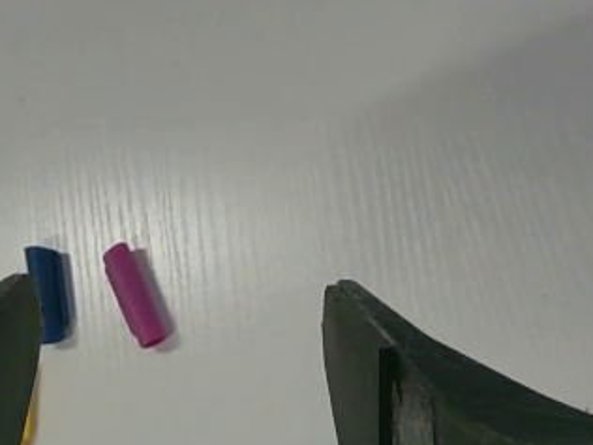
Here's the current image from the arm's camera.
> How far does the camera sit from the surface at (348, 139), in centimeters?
Approx. 27.5 centimeters
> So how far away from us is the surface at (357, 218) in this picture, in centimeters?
Approx. 26.9 centimeters
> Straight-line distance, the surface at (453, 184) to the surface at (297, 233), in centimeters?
Approx. 5.8 centimeters
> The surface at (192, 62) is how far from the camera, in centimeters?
Approx. 30.3 centimeters
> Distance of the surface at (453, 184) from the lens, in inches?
Approx. 10.2 inches
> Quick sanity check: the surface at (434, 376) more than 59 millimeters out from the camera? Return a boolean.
True
